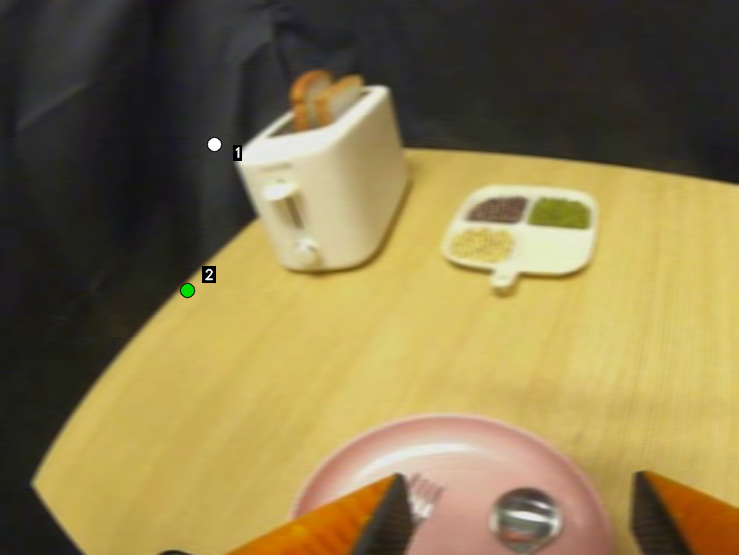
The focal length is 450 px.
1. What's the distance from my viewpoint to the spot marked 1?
89.2 centimetres.
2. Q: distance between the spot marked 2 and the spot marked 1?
46.9 centimetres.
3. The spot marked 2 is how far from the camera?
57.1 centimetres.
